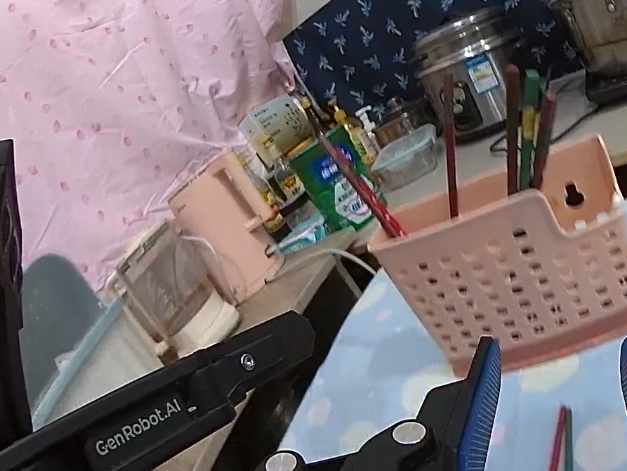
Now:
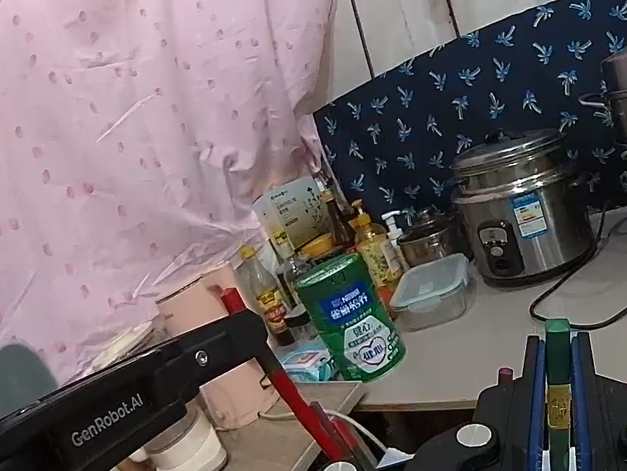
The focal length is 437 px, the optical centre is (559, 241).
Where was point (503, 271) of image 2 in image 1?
[465, 126]
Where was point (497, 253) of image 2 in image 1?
[458, 110]
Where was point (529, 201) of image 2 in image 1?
[480, 62]
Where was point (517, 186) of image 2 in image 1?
[468, 51]
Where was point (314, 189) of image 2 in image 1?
[291, 105]
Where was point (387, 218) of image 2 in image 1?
[360, 114]
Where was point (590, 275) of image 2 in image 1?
hidden
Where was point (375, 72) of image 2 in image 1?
out of view
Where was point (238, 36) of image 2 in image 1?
out of view
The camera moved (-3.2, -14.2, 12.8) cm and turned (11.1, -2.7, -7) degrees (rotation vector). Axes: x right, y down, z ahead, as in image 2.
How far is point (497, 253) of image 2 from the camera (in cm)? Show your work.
In image 1: (458, 110)
Lens distortion: too large to triangulate
Depth by eye ≈ 78.8 cm
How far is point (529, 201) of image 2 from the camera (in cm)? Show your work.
In image 1: (480, 62)
Lens distortion: too large to triangulate
Depth by eye ≈ 76.3 cm
